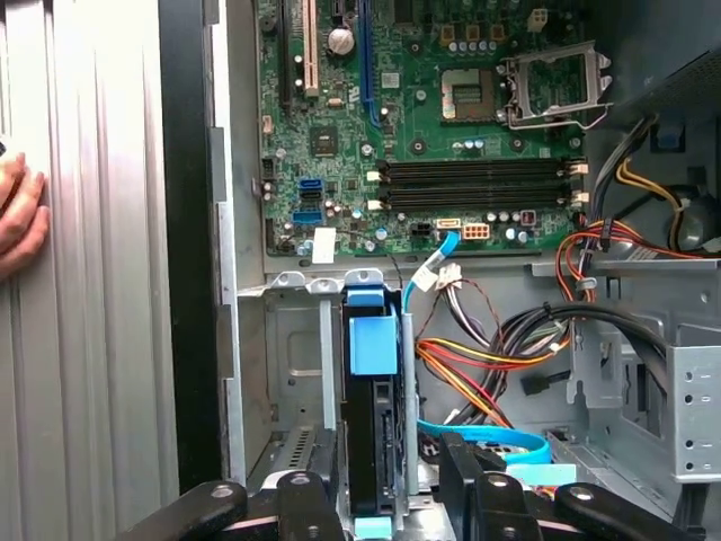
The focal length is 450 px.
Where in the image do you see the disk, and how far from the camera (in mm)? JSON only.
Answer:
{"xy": [372, 344], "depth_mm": 202}

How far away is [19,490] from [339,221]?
0.35 metres

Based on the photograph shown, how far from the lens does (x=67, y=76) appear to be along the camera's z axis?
361 millimetres

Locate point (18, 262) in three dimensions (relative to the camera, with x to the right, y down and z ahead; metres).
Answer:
(-0.271, -0.011, 0.349)

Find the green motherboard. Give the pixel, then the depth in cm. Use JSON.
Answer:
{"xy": [451, 125], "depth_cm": 33.9}

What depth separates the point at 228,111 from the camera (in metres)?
0.19

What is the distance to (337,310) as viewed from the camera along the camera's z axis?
0.689 ft

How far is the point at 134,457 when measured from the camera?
0.37 m

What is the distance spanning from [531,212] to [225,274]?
0.24m

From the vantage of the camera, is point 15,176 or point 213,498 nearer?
point 213,498

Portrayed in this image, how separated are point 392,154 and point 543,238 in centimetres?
13.2

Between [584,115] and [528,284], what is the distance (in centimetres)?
13.0

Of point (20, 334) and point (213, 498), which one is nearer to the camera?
point (213, 498)

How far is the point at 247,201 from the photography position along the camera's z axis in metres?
0.31

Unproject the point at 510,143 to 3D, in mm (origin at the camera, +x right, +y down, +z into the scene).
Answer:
(114, -101, 337)

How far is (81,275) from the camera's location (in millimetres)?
365

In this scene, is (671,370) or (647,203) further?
(647,203)

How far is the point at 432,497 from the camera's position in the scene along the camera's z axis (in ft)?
0.83

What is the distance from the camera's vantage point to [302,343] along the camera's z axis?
0.36 meters
